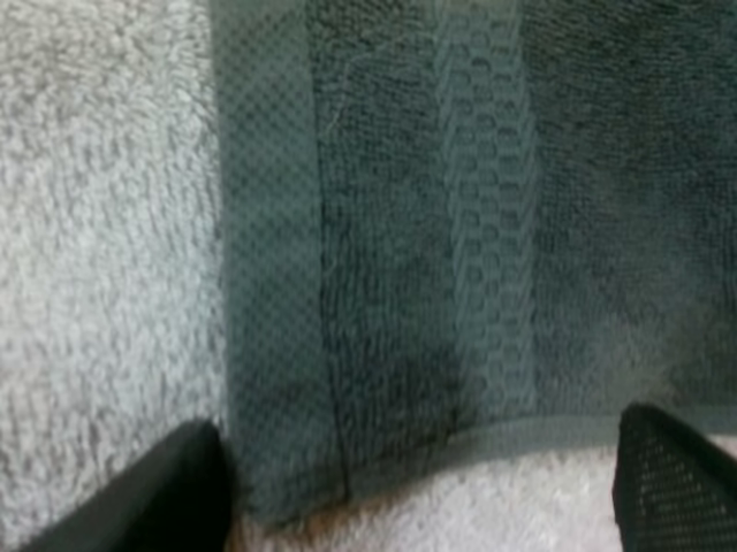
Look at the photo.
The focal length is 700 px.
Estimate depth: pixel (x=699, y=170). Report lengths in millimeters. 177mm.
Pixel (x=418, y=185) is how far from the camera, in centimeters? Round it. 13cm.
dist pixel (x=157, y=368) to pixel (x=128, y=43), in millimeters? 49mm.
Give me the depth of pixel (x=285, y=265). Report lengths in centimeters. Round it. 12cm.
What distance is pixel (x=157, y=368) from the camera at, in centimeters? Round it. 11cm.
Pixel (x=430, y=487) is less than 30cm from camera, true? Yes.
